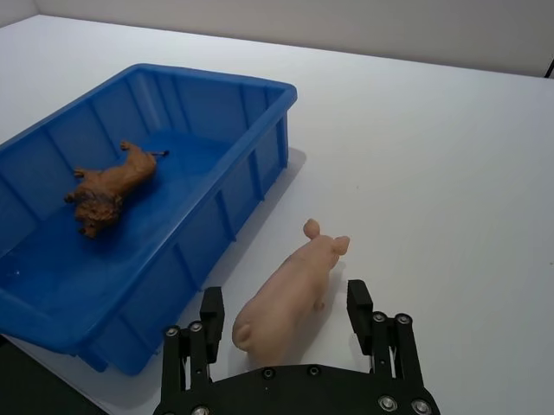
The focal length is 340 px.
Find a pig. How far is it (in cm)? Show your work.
Pixel: (299, 274)
Endpoints: (248, 355), (334, 238)
Apparent size = sqrt((334 - 248)^2 + (355 - 238)^2) = 145 px
Real size: about 8.3 cm
Distance = focal length * real size / apparent size = 340 * 8.3 / 145 = 19.5 cm
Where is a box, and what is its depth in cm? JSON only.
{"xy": [260, 84], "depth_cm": 28.8}
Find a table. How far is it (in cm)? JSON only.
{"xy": [450, 165], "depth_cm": 30.2}
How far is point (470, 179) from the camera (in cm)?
28.7
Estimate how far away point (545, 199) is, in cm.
26.4
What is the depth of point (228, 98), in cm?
30.9
